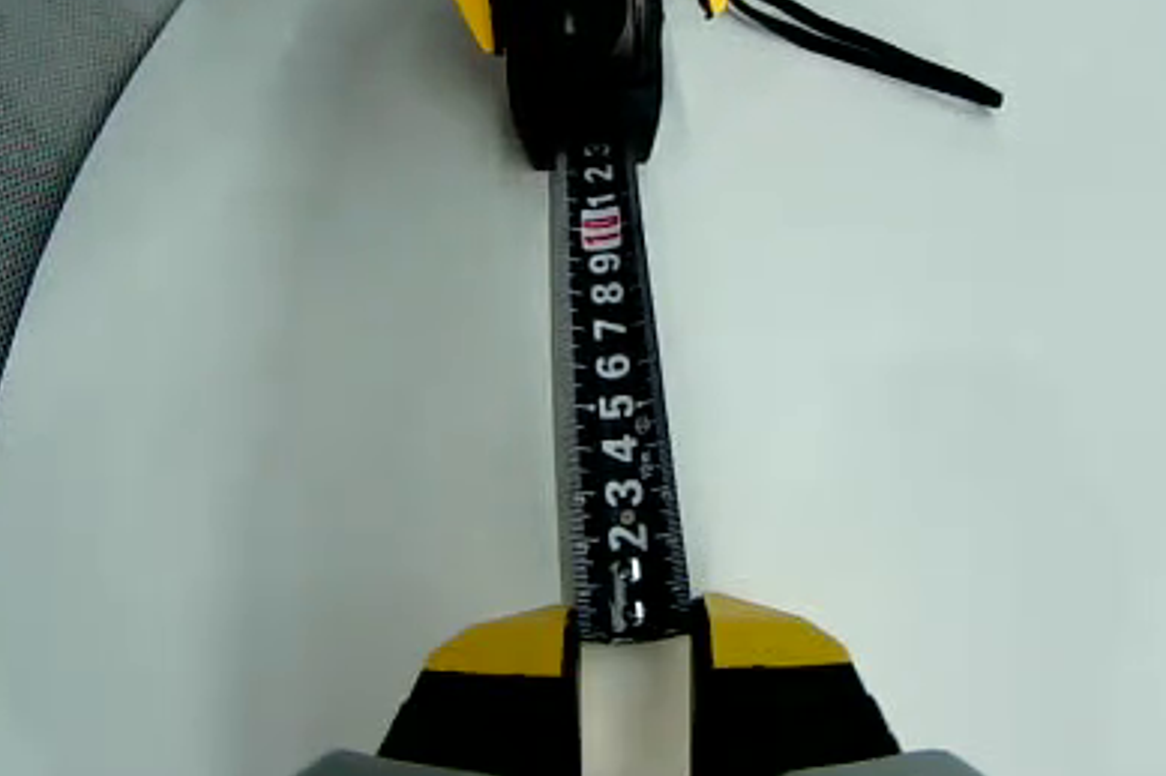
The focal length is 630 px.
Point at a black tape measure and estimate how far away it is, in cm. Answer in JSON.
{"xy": [627, 585], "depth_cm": 11.6}
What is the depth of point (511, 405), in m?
0.154
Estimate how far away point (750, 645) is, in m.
0.088
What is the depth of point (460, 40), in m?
0.225
